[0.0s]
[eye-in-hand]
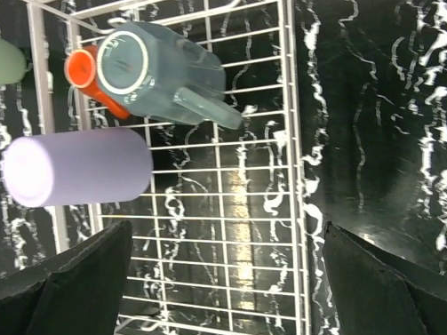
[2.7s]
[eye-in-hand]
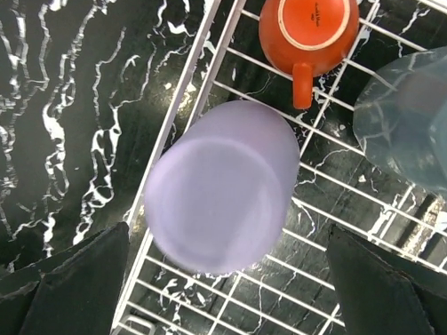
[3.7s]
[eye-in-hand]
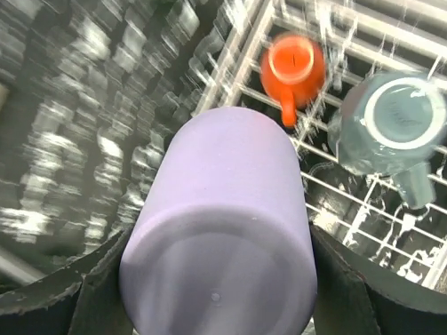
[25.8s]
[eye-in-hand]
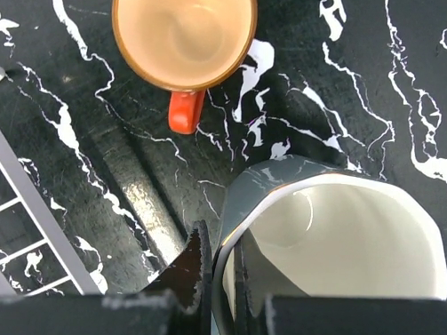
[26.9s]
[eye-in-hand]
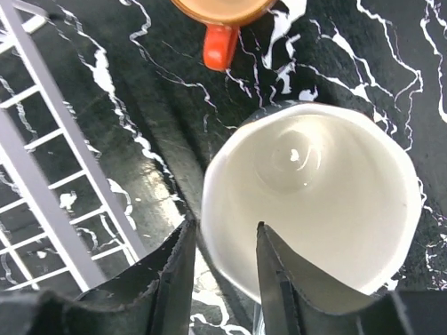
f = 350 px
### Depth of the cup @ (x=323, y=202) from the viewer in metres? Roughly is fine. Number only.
0.20

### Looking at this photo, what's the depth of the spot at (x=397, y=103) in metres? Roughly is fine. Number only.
0.22

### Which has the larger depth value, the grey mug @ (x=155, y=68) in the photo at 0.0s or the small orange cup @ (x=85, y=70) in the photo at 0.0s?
small orange cup

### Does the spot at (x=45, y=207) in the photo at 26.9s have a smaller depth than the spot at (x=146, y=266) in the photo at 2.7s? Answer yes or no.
Yes.

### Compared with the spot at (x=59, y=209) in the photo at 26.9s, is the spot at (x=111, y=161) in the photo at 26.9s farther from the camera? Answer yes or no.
Yes.

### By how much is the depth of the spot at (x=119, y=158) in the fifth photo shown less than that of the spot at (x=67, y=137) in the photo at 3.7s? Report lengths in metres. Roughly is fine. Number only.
0.21

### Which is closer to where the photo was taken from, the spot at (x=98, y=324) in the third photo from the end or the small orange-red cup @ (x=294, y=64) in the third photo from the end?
spot at (x=98, y=324) in the third photo from the end

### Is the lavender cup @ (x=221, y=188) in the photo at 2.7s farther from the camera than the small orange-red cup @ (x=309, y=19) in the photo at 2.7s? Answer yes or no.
No.

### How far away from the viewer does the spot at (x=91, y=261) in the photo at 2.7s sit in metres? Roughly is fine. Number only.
0.11

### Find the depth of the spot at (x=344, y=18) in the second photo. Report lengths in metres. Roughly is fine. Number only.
0.19

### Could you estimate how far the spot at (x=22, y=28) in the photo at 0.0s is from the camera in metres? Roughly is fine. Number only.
0.52

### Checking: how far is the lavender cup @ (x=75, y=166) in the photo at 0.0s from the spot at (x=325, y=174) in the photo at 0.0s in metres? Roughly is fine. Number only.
0.25

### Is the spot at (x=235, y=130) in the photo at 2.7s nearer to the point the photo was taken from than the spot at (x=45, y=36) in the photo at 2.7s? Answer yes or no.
Yes.

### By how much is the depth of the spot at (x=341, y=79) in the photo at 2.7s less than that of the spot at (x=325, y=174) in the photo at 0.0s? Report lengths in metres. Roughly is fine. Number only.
0.08

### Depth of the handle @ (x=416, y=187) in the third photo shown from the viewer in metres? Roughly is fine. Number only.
0.27

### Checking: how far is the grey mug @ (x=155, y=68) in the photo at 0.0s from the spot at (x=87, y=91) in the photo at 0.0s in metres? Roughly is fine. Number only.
0.14

